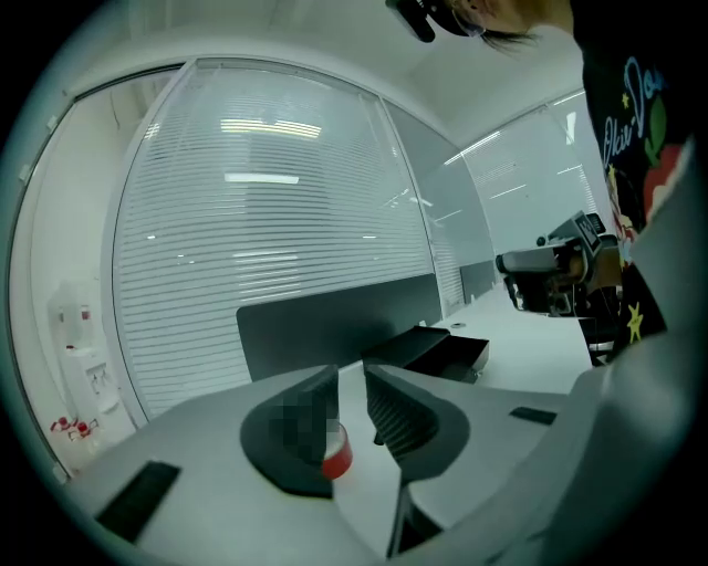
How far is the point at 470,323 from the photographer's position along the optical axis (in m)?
0.622

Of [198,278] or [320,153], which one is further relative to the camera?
[320,153]

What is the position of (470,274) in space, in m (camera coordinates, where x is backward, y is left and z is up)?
(-0.952, -0.774, 0.034)

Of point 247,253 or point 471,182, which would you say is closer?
point 247,253

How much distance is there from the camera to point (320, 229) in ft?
1.711

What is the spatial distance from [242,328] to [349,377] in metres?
0.303

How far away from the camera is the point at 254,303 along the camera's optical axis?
397 millimetres

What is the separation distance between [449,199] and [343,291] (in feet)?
3.485

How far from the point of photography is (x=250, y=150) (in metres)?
0.422

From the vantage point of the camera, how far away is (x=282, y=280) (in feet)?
1.454

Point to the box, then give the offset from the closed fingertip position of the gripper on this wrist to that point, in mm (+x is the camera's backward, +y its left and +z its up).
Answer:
(433,352), offset (-273, -200, -131)

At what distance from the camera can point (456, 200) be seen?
1065 mm

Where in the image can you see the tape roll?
[339,453]

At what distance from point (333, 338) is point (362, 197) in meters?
0.537

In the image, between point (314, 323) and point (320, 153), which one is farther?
point (320, 153)

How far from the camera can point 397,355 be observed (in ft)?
1.238

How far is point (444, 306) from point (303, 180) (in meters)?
0.841

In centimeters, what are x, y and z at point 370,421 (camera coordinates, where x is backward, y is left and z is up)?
(-25.3, -3.4, -26.2)

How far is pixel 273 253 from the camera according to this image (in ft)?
1.440
